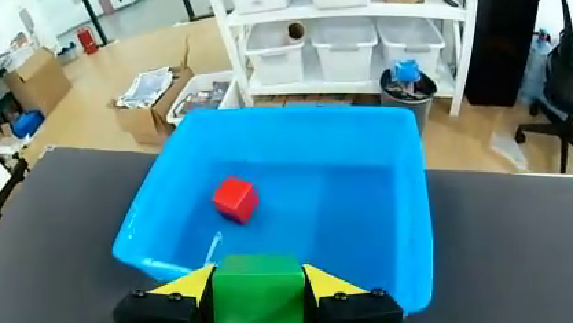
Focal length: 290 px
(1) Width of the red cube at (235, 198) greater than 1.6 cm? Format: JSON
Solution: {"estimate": true}
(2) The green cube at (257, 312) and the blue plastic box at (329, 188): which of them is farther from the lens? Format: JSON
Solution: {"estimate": "blue plastic box"}
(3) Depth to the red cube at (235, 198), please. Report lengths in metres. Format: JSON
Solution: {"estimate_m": 0.256}
